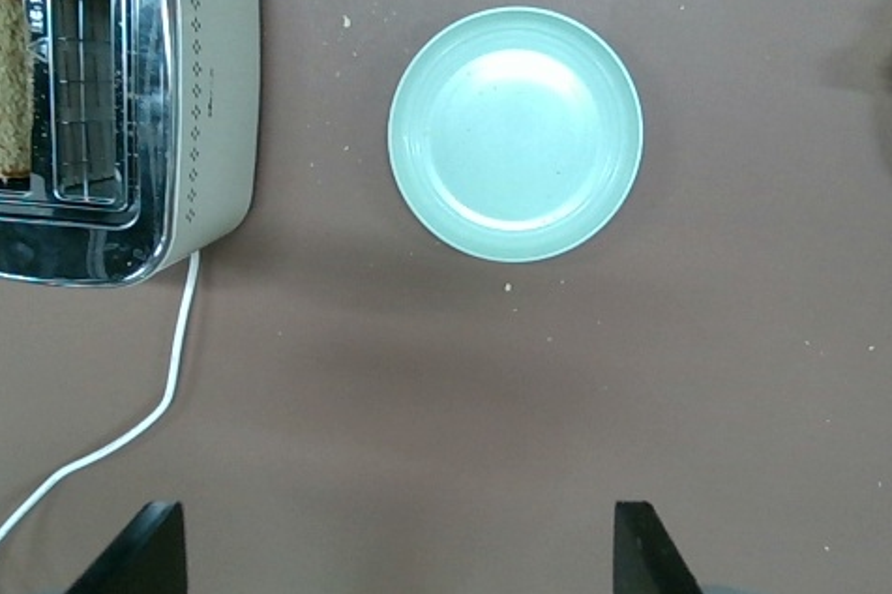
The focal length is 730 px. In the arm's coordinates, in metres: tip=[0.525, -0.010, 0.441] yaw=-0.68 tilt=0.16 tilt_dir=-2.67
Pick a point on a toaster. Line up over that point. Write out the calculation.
Toaster: at (210, 66)
Where the gripper would land: (470, 193)
Error right in the picture: about -0.163 m
Error up in the picture: about 0.105 m
Picture right, in the arm's axes = (cos(yaw), sin(yaw)) = (cos(-0.68), sin(-0.68)) = (0.778, -0.629)
Picture up, in the arm's axes = (-sin(yaw), cos(yaw)) = (0.629, 0.778)
Move = error right * picture right + error up * picture up = -0.163 * (0.778, -0.629) + 0.105 * (0.629, 0.778) = (-0.061, 0.184) m
Target = tip + move = (0.525, -0.010) + (-0.061, 0.184) = (0.464, 0.174) m
Length of the move = sqrt((-0.061)^2 + 0.184^2) = 0.194 m
Lined up already (within 0.02 m)? 0.194 >= 0.02, so no
